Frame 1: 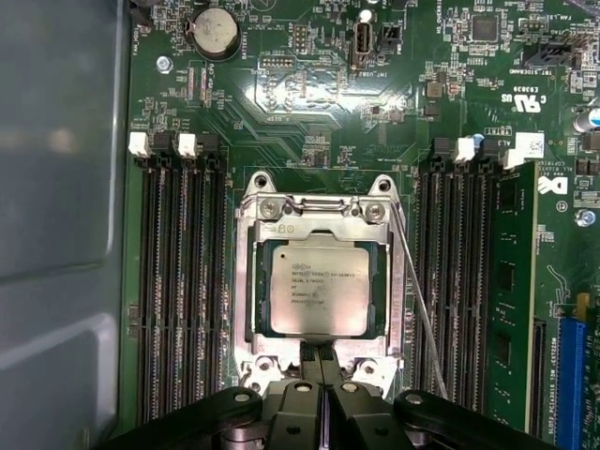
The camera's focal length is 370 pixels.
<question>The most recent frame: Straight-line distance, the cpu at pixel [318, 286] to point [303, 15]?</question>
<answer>About 12.5cm.</answer>
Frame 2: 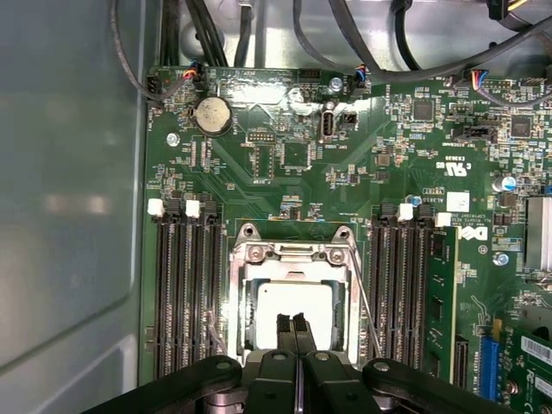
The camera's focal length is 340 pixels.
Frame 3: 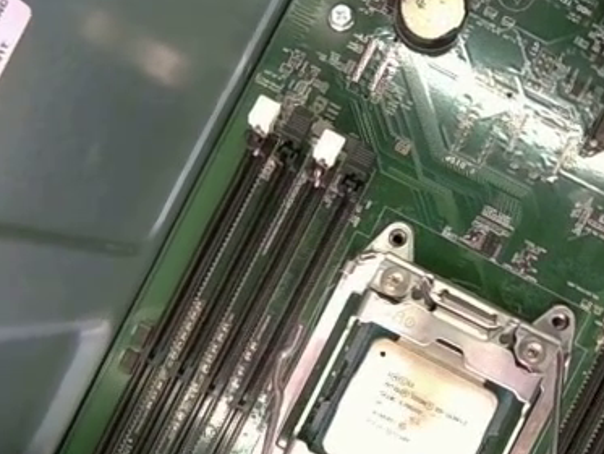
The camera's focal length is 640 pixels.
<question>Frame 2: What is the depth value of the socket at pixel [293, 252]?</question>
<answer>About 19.6cm.</answer>
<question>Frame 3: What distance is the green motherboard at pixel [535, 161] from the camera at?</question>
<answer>About 19.6cm.</answer>
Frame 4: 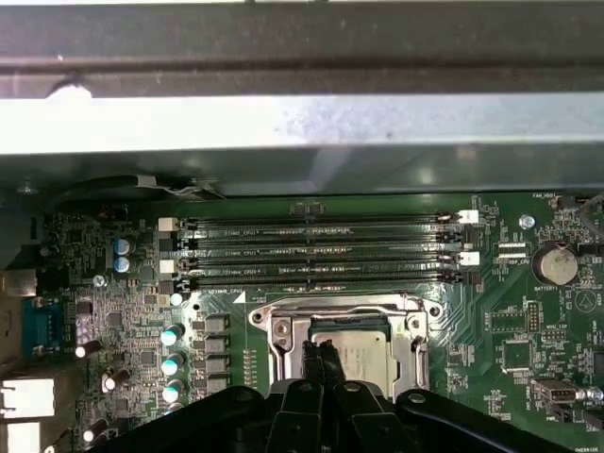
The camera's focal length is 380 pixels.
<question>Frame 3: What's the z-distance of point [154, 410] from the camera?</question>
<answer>About 19.8cm.</answer>
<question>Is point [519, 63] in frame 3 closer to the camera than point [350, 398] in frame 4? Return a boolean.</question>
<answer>False</answer>
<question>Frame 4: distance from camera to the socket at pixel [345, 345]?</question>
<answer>About 19.3cm.</answer>
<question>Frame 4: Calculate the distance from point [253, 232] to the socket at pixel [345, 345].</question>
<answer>About 7.6cm.</answer>
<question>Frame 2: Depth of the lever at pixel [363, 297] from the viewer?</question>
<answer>About 20.0cm.</answer>
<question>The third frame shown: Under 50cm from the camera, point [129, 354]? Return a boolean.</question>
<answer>True</answer>
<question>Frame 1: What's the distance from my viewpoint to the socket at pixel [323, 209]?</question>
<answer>About 16.4cm.</answer>
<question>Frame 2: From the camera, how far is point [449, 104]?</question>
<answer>About 20.2cm.</answer>
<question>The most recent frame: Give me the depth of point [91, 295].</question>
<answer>About 19.8cm.</answer>
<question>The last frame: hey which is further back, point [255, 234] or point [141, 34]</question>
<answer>Point [255, 234].</answer>
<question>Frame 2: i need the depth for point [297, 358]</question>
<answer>About 11.9cm.</answer>
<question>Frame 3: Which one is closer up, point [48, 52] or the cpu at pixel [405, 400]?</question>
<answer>Point [48, 52].</answer>
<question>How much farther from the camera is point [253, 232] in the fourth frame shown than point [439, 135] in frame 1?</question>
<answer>2.8cm.</answer>
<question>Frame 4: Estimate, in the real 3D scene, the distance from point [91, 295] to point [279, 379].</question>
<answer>About 10.9cm.</answer>
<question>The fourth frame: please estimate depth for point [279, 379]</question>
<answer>About 19.4cm.</answer>
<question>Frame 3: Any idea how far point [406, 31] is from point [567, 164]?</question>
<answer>About 6.4cm.</answer>
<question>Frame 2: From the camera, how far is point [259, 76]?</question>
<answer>About 20.3cm.</answer>
